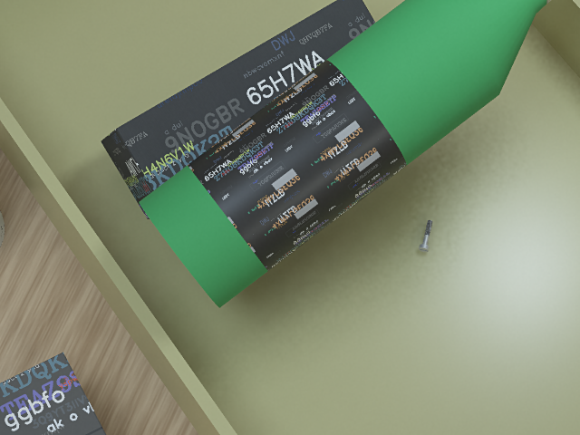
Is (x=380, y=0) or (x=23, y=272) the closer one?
(x=23, y=272)

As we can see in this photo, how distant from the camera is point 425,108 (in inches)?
41.75

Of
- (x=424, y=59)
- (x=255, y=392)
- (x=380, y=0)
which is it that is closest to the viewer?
(x=424, y=59)

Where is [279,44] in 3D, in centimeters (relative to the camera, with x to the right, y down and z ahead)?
(-0.7, -12.0, 115.4)

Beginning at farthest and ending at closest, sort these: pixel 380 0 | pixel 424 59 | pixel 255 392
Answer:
pixel 380 0 → pixel 255 392 → pixel 424 59

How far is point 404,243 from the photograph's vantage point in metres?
1.190

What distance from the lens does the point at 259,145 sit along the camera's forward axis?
3.473 ft

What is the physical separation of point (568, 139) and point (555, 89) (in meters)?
0.043

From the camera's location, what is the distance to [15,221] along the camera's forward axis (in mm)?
1198

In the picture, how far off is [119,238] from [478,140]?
27.5 centimetres

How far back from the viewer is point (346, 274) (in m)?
1.179

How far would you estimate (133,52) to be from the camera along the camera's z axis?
4.126ft

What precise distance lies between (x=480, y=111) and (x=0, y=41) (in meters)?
0.368

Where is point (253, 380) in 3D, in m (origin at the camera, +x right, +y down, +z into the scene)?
(-0.025, 0.112, 1.144)

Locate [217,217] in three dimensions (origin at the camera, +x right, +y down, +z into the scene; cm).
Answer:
(-4.6, 0.0, 105.0)

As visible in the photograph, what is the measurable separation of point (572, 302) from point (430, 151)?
154 mm

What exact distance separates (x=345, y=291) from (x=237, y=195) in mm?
157

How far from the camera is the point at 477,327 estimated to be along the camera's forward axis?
1.162 metres

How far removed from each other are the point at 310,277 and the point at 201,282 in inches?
5.56

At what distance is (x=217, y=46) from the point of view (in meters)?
1.260

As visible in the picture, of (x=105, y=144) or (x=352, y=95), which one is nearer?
(x=352, y=95)

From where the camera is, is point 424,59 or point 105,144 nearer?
point 424,59

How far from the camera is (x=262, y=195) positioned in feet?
3.448
